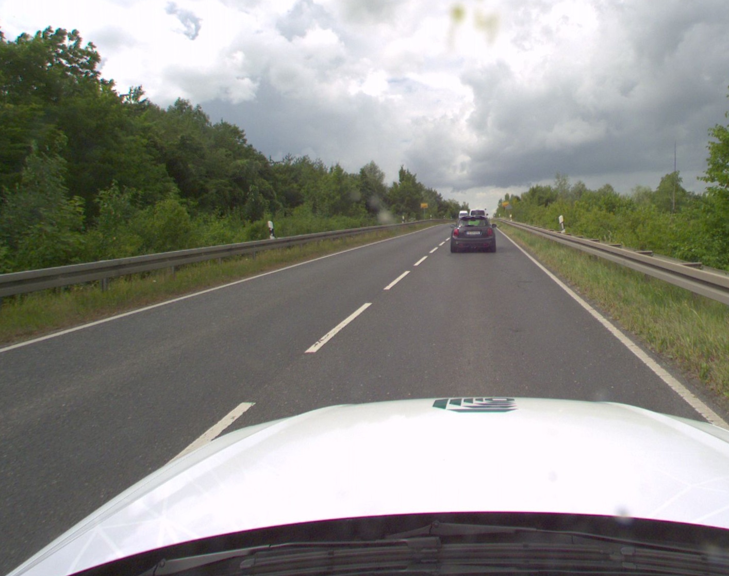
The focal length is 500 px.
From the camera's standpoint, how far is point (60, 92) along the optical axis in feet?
72.1

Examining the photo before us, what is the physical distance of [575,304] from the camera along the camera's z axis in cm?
761

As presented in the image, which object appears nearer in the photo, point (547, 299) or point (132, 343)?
point (132, 343)

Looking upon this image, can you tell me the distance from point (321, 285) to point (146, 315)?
3.48 m

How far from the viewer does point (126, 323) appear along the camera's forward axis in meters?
8.16

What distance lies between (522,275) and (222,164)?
38132mm

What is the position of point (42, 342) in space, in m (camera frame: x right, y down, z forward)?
(-3.78, 0.57, 7.21)

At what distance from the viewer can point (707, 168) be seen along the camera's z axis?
9.04 m

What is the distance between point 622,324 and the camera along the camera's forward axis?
20.2 ft

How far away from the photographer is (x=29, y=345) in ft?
23.2

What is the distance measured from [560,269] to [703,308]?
579 centimetres

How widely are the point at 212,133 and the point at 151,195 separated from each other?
30.0 metres

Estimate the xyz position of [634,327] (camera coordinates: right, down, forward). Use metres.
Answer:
(3.37, 0.52, 5.84)

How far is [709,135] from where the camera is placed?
9.09 metres

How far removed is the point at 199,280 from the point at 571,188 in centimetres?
6391

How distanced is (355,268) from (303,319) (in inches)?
256

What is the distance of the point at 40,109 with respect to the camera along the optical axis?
19.3 meters

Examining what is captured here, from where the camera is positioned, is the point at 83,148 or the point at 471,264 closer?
the point at 471,264

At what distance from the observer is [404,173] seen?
78.1 m

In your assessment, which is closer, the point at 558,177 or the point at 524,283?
the point at 524,283

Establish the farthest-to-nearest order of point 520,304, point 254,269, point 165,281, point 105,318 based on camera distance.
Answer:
point 254,269
point 165,281
point 105,318
point 520,304

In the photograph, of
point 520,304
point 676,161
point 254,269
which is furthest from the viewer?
point 676,161

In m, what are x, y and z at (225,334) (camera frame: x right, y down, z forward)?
(-1.70, 0.54, 7.16)
